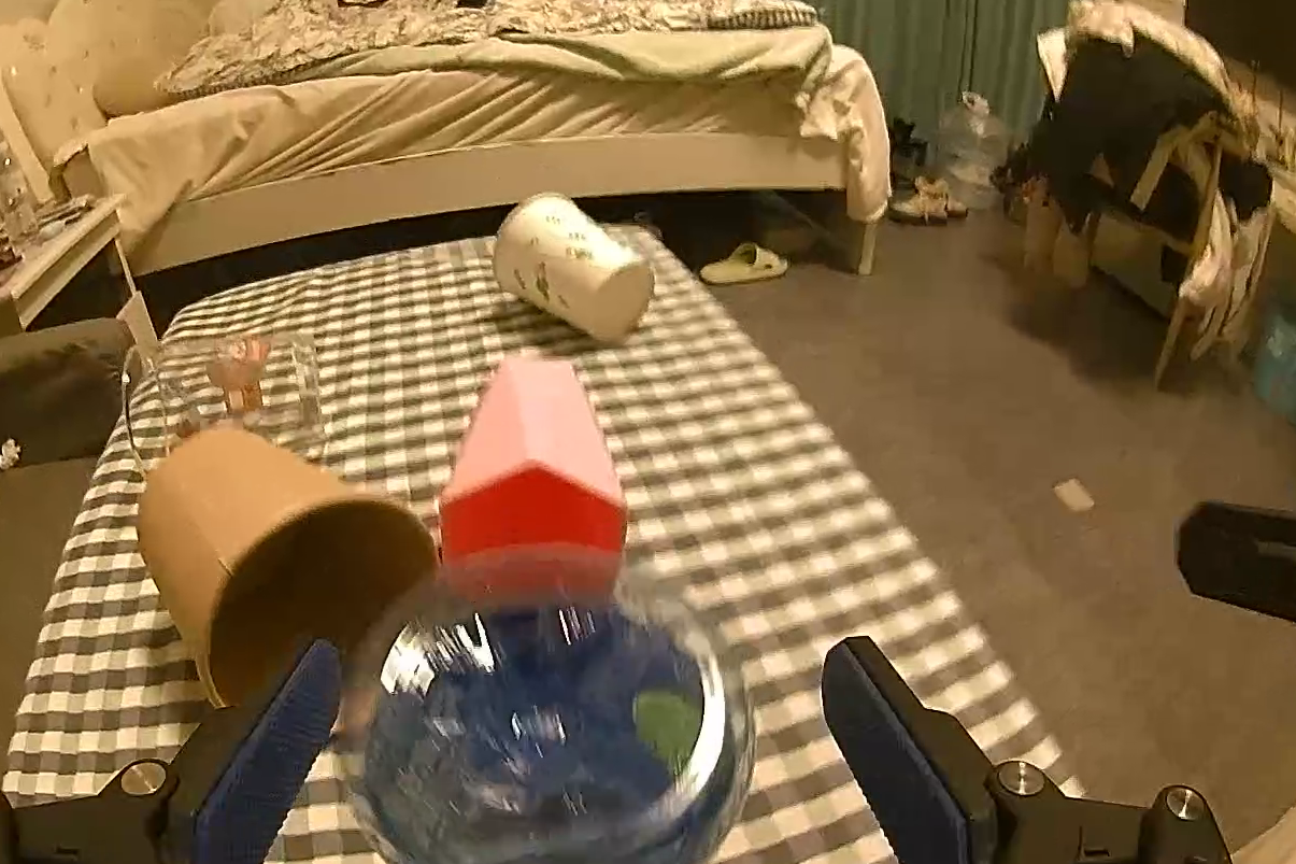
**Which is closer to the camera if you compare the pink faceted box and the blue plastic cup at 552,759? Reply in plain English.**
the blue plastic cup

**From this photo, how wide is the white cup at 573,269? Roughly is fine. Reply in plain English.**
6 centimetres

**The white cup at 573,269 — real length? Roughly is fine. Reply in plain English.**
Maybe 10 centimetres.

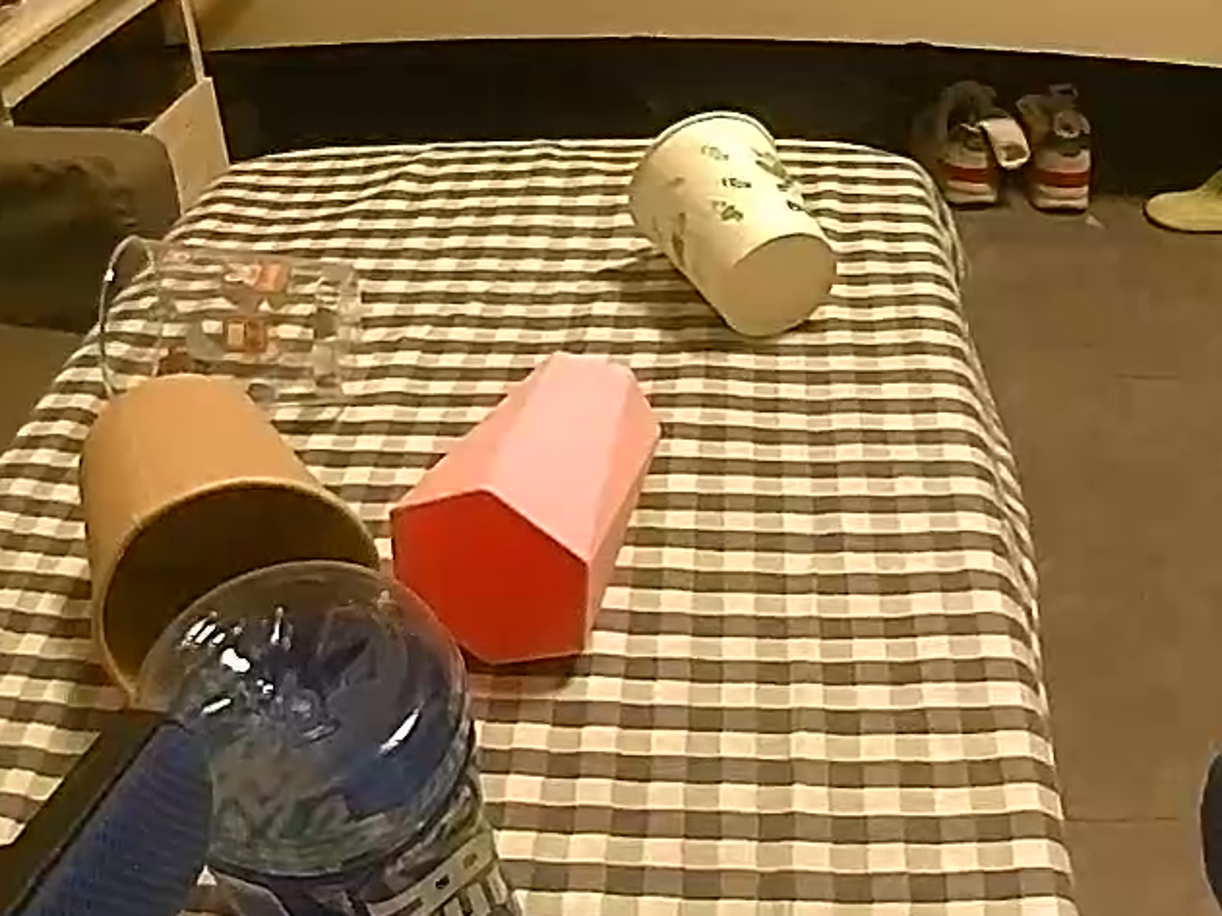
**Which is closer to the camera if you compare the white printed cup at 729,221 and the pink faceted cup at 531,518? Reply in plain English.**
the pink faceted cup

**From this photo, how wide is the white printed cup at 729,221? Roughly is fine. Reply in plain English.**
6 centimetres

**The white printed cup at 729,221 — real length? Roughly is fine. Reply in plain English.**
Maybe 10 centimetres.

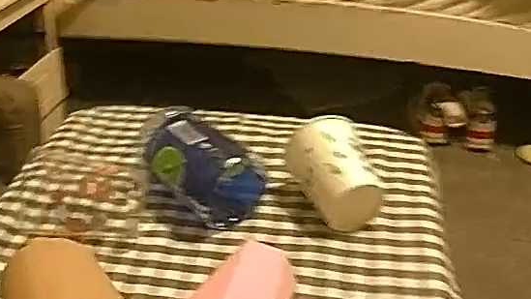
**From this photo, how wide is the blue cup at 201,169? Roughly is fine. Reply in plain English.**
11 centimetres

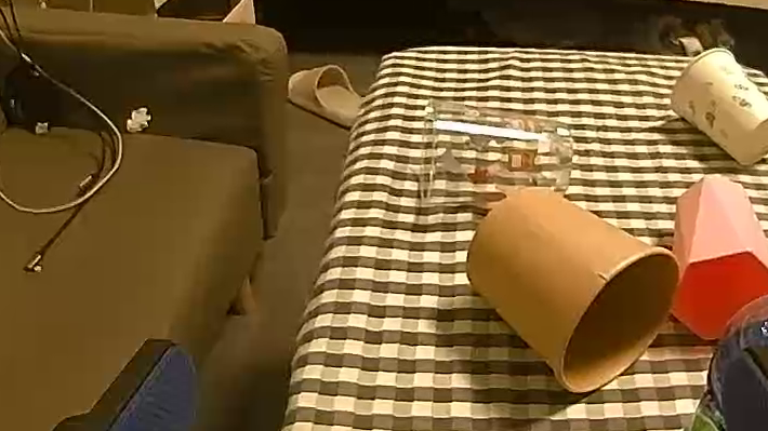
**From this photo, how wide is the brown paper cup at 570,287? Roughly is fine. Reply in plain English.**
7 centimetres

